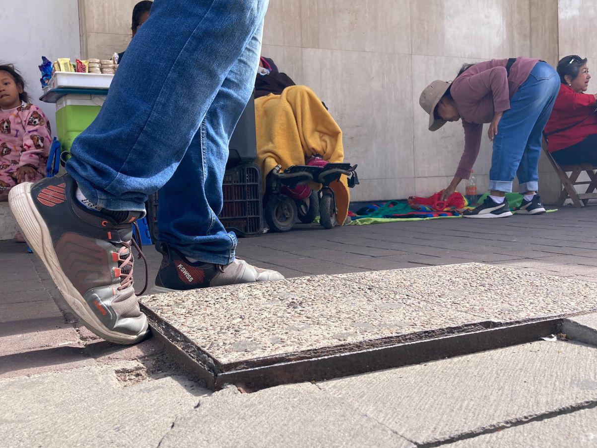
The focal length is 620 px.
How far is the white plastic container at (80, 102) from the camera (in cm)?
397.7
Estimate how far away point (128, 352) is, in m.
1.449
